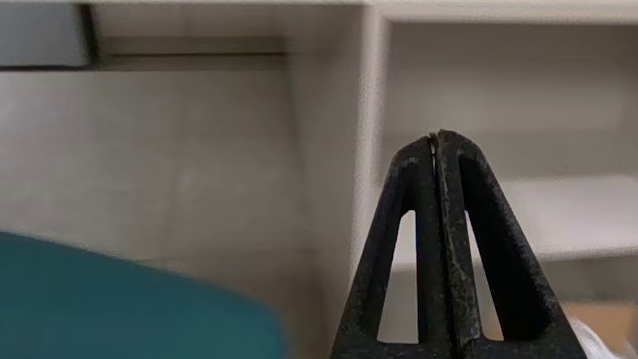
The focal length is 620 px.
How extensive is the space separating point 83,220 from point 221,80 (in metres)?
0.871

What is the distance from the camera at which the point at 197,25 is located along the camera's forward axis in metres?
2.514

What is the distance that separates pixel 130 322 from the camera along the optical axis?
528 mm

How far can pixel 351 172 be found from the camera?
0.777 meters

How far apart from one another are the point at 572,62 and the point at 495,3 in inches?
20.25

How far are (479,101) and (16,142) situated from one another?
151.2cm

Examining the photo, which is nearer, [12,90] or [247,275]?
[247,275]

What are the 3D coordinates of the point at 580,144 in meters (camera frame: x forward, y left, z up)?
(1.085, -0.478, 0.063)

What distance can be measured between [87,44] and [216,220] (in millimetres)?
1147

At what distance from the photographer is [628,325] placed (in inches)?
36.03

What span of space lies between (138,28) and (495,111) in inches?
70.47

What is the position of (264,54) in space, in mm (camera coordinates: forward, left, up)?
(2554, 214, 505)

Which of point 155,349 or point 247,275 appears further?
point 247,275

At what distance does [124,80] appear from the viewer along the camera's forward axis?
7.760 feet

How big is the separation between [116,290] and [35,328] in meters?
0.067

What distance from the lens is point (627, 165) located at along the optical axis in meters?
1.025

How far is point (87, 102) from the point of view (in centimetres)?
222.1

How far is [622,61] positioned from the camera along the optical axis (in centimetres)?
106.9

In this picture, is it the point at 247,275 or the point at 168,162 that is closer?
the point at 247,275

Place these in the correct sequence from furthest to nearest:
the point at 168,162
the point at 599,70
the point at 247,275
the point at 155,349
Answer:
the point at 168,162, the point at 247,275, the point at 599,70, the point at 155,349

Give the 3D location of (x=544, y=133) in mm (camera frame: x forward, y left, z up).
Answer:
(1117, -422, 86)

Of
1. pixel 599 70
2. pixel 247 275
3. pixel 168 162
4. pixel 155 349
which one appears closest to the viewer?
pixel 155 349

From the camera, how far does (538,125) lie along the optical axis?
1125 mm
